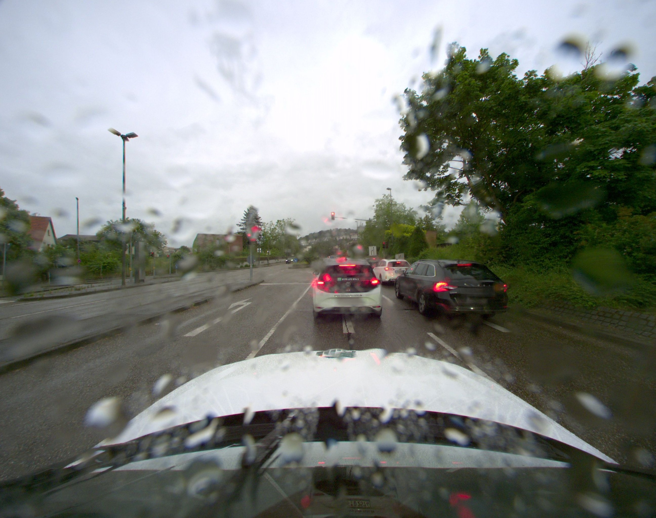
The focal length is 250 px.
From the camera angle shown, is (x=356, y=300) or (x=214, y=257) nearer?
(x=356, y=300)

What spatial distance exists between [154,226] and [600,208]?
303 ft

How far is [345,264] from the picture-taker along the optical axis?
608cm

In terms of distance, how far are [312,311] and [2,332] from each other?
23.2ft

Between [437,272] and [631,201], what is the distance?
6886 mm

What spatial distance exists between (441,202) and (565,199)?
715 cm

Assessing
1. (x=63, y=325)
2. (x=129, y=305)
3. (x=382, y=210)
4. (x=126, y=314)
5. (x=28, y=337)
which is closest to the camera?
(x=28, y=337)

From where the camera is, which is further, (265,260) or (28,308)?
(265,260)

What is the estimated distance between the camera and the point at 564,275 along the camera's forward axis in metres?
6.82

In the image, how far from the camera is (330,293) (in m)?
5.84

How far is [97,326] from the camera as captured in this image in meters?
5.35

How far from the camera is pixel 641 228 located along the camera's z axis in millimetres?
6113

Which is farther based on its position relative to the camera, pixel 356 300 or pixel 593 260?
pixel 593 260

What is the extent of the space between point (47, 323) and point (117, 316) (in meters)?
1.90

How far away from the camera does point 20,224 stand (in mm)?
27286

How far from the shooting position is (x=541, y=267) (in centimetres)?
837

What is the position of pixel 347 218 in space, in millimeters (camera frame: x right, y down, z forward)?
(1745, -4631, 29592)

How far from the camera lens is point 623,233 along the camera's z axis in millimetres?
6595

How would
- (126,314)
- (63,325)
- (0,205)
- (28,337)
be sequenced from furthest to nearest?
1. (0,205)
2. (126,314)
3. (63,325)
4. (28,337)

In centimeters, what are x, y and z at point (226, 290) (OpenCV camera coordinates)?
(-478, 149, 1110)

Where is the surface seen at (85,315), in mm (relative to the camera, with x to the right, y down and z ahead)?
(-7299, 1671, 7241)

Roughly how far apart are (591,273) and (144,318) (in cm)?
1184

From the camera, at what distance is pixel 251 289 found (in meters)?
12.4
